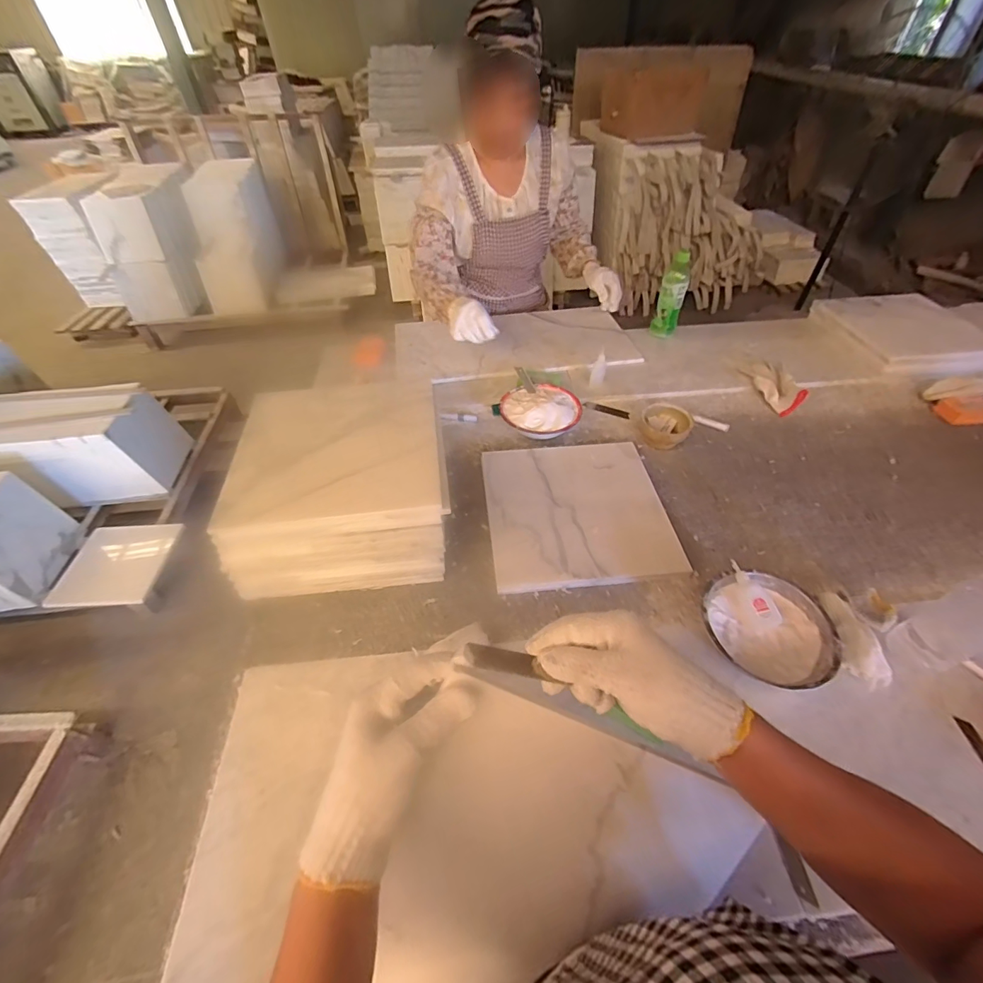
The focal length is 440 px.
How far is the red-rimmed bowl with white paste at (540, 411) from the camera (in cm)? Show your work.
Opposite edges: (499, 411), (582, 411)
Actual size ≈ 17.5 cm
Apparent size = 582 - 499 = 83 px
Distance from the camera = focal length * actual size / apparent size = 440 * 17.5 / 83 = 92.8 cm
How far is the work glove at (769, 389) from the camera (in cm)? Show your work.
Opposite edges: (744, 363), (793, 412)
Actual size ≈ 15.9 cm
Apparent size = sqrt((793 - 744)^2 + (412 - 363)^2) = 69 px
Distance from the camera = focal length * actual size / apparent size = 440 * 15.9 / 69 = 101.4 cm
